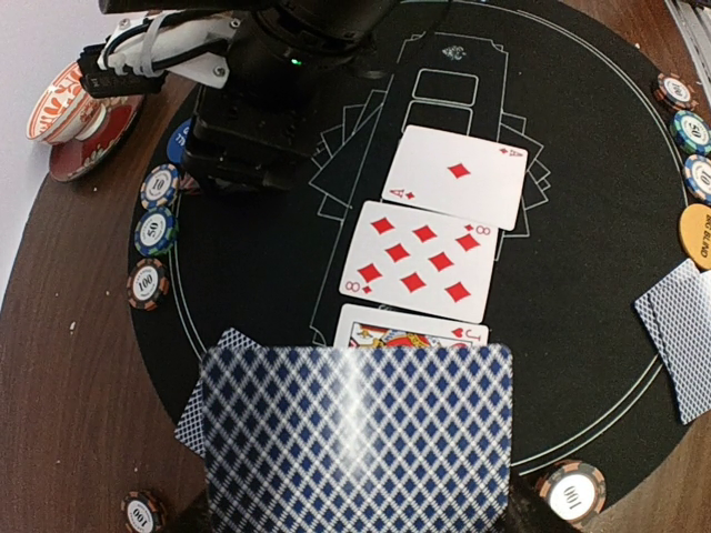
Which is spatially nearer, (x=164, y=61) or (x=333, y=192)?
(x=164, y=61)

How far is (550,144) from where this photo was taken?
222mm

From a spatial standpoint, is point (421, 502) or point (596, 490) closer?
point (421, 502)

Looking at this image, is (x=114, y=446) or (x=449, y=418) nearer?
(x=449, y=418)

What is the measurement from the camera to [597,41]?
0.241 m

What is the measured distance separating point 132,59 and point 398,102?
182 millimetres

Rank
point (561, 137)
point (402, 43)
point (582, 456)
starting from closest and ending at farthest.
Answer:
point (582, 456) < point (561, 137) < point (402, 43)

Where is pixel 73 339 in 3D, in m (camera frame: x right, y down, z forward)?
(-0.257, 0.054, 0.258)

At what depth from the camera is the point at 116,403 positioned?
233 millimetres

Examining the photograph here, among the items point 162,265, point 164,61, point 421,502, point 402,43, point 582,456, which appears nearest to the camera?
point 421,502

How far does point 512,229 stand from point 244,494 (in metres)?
0.202

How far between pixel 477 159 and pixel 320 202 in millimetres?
107

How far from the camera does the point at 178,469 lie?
21.1 centimetres

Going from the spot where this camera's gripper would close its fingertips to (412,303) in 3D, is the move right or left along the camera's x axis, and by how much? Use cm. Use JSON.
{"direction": "right", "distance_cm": 2.6}

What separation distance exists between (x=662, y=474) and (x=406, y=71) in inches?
13.18

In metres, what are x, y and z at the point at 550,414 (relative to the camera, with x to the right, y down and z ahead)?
(0.102, 0.075, 0.179)

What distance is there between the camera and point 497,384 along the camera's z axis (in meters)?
0.068

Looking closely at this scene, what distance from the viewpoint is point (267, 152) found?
18.0cm

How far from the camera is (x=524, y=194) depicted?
217 millimetres

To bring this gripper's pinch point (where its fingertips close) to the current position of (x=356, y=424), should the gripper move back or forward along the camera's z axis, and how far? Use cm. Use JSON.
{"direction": "back", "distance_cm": 3.2}

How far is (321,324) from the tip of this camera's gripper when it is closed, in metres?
0.131

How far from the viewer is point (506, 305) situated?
0.201 m

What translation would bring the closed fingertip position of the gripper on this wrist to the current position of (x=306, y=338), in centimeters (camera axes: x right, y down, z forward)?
(-3.6, -1.7, 12.5)

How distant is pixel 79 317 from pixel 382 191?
0.280 meters

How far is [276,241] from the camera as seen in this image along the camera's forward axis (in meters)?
0.239

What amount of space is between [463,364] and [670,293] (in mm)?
205

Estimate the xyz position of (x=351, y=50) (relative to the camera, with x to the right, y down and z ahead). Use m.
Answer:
(-0.006, -0.106, 0.152)
